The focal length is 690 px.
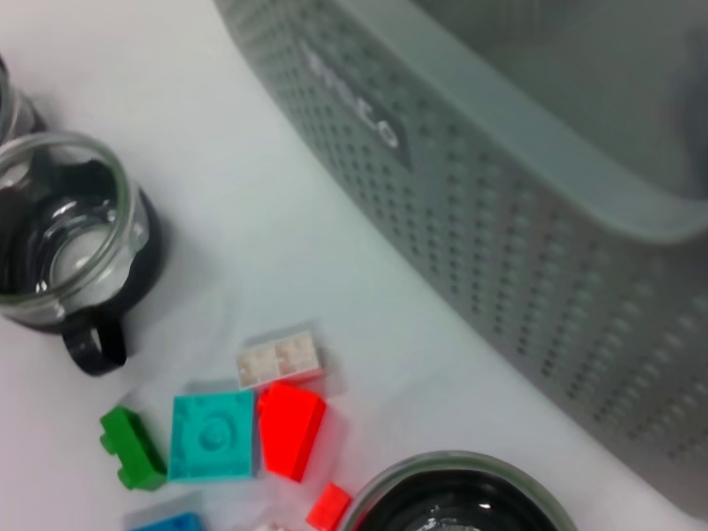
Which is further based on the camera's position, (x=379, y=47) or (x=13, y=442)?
(x=13, y=442)

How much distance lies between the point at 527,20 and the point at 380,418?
0.204 metres

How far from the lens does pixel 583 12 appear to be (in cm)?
33.3

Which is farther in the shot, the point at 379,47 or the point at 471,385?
the point at 471,385

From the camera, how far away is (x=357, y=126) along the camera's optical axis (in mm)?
215

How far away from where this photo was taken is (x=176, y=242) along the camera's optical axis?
0.309 m

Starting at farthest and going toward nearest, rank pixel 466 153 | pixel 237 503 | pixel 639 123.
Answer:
1. pixel 639 123
2. pixel 237 503
3. pixel 466 153

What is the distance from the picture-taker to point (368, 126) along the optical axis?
20.4 centimetres

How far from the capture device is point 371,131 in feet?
0.674

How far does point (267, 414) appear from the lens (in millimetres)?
254

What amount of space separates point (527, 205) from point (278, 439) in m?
0.143

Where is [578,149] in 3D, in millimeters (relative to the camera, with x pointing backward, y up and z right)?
(-126, 21, 40)

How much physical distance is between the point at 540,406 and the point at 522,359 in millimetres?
32

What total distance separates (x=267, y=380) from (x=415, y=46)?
0.150m

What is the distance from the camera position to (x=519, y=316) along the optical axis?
0.653ft

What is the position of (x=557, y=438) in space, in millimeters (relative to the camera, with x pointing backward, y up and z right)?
(-247, -61, 72)

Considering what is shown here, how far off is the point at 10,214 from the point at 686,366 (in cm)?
26.4

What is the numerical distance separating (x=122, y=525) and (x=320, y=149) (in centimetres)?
16.4

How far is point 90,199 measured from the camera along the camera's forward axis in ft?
1.001

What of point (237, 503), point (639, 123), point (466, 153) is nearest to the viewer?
point (466, 153)

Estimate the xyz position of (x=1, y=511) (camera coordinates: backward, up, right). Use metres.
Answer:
(-0.270, -0.095, -0.136)

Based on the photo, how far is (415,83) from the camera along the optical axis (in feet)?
0.503
